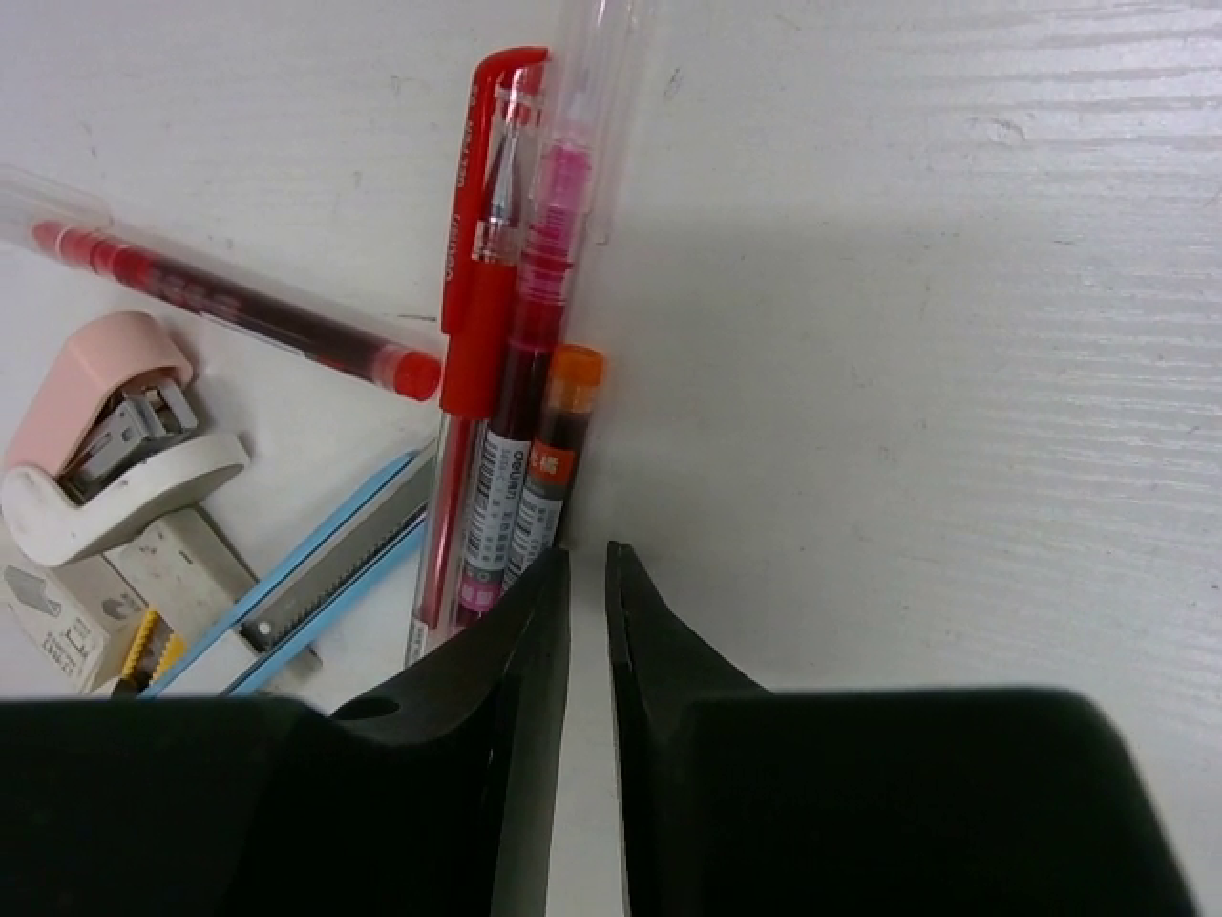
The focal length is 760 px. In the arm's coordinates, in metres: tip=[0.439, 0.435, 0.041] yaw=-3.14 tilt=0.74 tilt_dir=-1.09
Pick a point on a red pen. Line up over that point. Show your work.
Red pen: pixel (503, 115)
Spot straight below the gripper: (598, 553)
Gap right in the picture ~ -0.011 m
Gap up in the picture ~ 0.081 m
Picture right, in the arm's axes = (cos(yaw), sin(yaw)) = (cos(-3.14), sin(-3.14)) = (-1.000, -0.002)
Picture up, in the arm's axes = (-sin(yaw), cos(yaw)) = (0.002, -1.000)
Move = gap right * picture right + gap up * picture up = -0.011 * (-1.000, -0.002) + 0.081 * (0.002, -1.000) = (0.011, -0.081) m
New position = tip + move = (0.439, 0.435) + (0.011, -0.081) = (0.450, 0.354) m
Length of the move = sqrt(0.011**2 + (-0.081)**2) = 0.082 m
Lined up before moving (within 0.02 m)? 0.082 >= 0.02, so no
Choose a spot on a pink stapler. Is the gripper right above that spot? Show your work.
Pink stapler: pixel (111, 453)
Spot straight below the gripper: (598, 553)
Gap right in the picture ~ -0.112 m
Gap up in the picture ~ 0.016 m
Picture right, in the arm's axes = (cos(yaw), sin(yaw)) = (cos(-3.14), sin(-3.14)) = (-1.000, -0.002)
Picture up, in the arm's axes = (-sin(yaw), cos(yaw)) = (0.002, -1.000)
Move = gap right * picture right + gap up * picture up = -0.112 * (-1.000, -0.002) + 0.016 * (0.002, -1.000) = (0.112, -0.016) m
New position = tip + move = (0.439, 0.435) + (0.112, -0.016) = (0.551, 0.419) m
Length of the move = sqrt(0.112**2 + (-0.016)**2) = 0.113 m
Lined up (within 0.02 m)? 0.113 >= 0.02, so no
